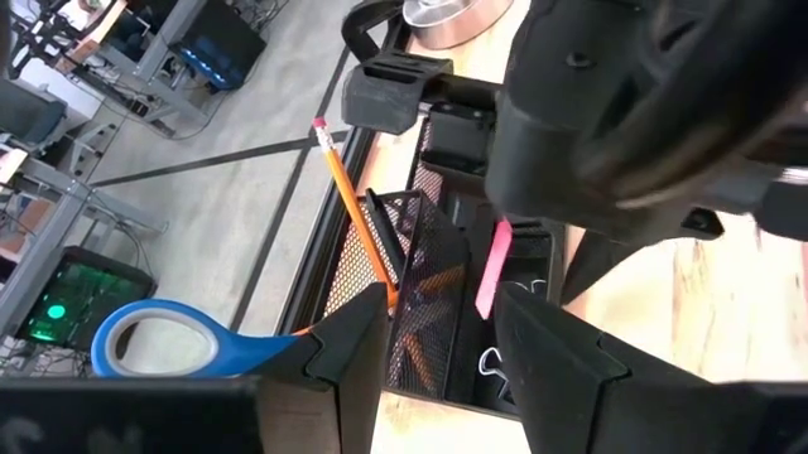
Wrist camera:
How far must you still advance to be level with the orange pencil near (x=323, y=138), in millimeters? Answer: It's 134 mm.
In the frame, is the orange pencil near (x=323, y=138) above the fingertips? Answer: Yes.
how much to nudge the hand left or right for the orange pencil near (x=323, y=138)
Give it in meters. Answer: Probably 0.057 m to the left.
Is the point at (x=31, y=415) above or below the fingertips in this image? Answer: The point at (x=31, y=415) appears below the fingertips in the image.
